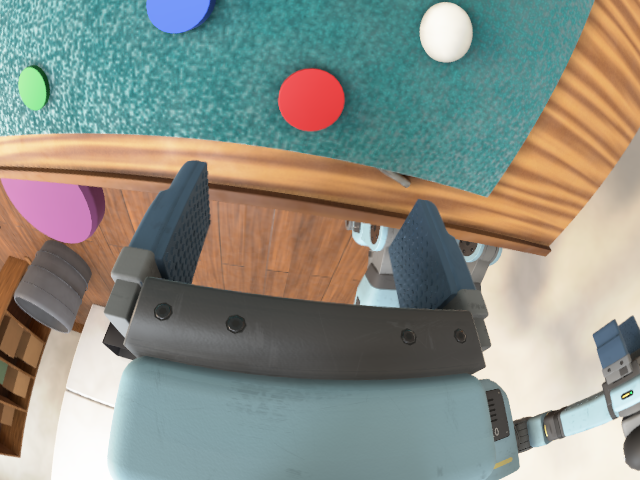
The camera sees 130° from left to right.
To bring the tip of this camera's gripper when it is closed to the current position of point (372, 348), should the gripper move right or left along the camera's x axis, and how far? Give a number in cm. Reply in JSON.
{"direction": "right", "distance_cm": 1.8}

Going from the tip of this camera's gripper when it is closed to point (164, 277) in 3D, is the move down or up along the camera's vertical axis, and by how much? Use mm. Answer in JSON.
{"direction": "down", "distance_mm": 26}

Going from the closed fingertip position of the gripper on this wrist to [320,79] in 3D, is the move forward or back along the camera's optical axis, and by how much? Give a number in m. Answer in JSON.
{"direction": "forward", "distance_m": 0.089}

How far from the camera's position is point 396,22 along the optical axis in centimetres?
18.3

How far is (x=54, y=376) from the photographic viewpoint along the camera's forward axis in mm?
2131

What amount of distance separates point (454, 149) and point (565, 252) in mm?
1364

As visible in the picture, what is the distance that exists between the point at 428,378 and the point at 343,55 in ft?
0.805

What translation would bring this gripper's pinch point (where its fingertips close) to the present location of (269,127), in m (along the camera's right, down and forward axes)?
(-0.045, -0.098, 0.132)

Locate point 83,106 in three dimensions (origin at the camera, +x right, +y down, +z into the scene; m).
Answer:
(-0.268, -0.151, 0.213)

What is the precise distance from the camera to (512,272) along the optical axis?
4.693 ft

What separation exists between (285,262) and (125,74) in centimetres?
149.0

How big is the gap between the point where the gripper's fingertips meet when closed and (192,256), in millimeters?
57

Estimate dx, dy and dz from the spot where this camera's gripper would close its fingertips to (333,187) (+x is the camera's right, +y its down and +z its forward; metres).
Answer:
(0.021, -0.049, 0.204)

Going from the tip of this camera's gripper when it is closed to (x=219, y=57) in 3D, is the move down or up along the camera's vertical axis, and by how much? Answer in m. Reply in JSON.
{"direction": "up", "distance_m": 0.149}

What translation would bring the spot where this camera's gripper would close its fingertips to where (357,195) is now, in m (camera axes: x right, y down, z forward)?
(0.051, -0.041, 0.214)

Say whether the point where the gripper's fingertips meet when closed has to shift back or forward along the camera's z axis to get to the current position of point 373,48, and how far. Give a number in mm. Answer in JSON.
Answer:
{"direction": "forward", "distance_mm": 73}

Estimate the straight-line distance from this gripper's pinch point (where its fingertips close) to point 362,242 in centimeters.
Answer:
84.9

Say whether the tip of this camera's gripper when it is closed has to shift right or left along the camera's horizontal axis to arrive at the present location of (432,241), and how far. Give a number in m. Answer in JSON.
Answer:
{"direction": "right", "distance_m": 0.051}

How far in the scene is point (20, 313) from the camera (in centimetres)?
175.8

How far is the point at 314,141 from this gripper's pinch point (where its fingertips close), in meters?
0.169
